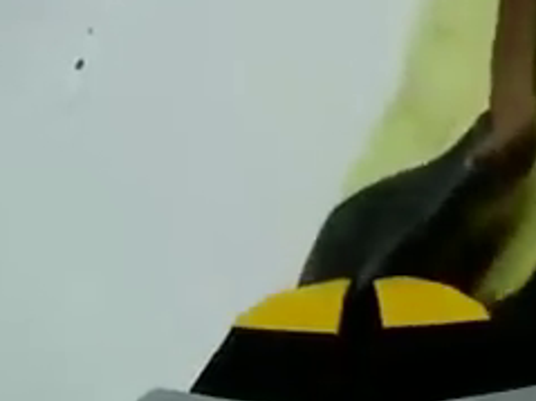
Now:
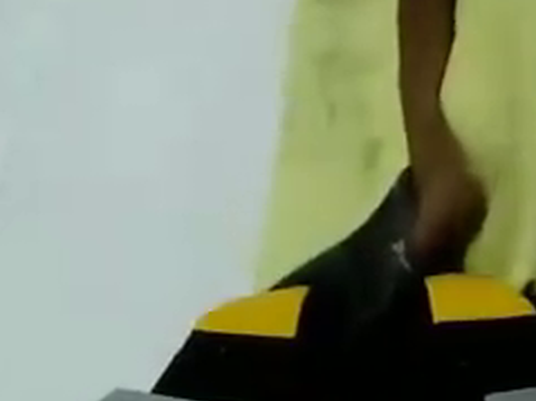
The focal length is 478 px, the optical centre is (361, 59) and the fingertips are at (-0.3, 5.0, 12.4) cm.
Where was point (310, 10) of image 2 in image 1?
[429, 16]
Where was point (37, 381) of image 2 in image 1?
[54, 274]
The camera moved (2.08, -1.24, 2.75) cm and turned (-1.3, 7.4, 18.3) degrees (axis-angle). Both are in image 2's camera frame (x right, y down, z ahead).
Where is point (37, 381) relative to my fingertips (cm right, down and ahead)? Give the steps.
Same point in image 1: (54, 274)
Lens distortion: too large to triangulate
Estimated depth ~ 16.1 cm
Right of the camera ~ -16.8 cm
Down from the camera ~ 16.8 cm
From the fingertips = (right, down, depth) - fingertips = (-16.8, 16.8, 16.1) - (-0.3, 5.0, 12.4) = (-16.5, 11.8, 3.7) cm
Would the fingertips close on that exact spot? no
